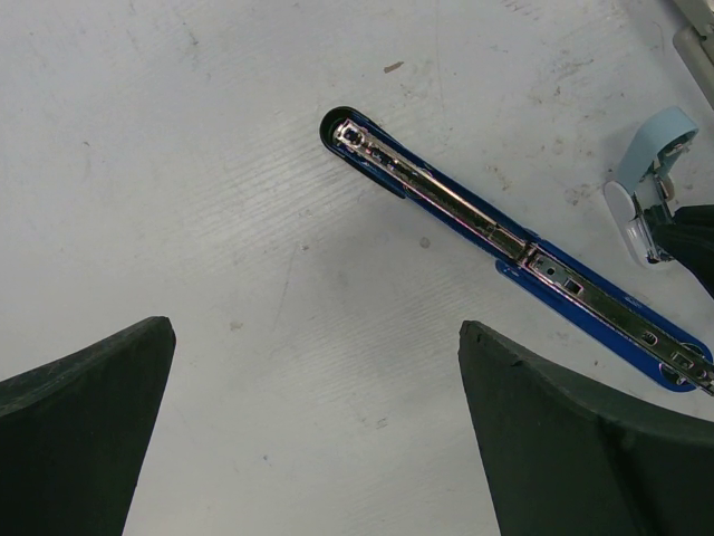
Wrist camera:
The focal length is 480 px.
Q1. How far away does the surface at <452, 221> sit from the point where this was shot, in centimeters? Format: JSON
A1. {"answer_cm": 28.7}

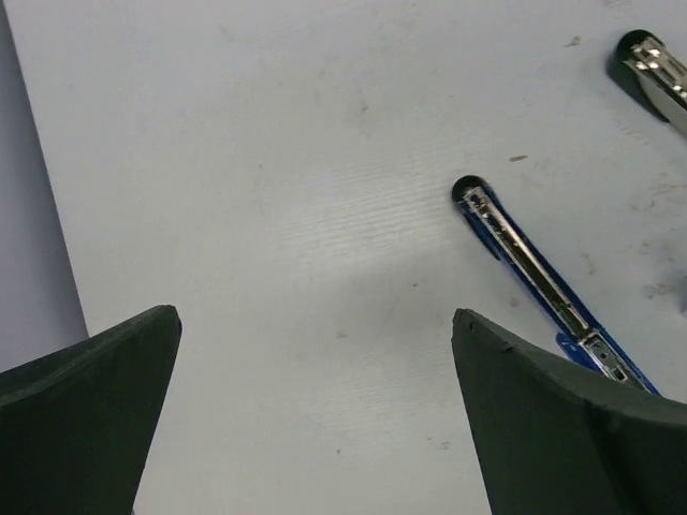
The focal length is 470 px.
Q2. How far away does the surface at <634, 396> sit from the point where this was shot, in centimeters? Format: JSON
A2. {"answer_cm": 7.9}

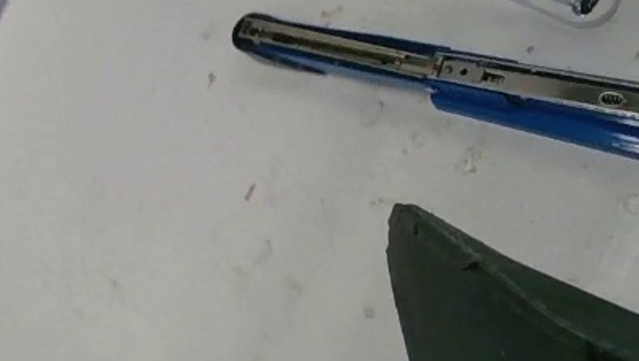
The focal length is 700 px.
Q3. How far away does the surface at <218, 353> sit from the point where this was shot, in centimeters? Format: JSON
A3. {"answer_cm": 43.7}

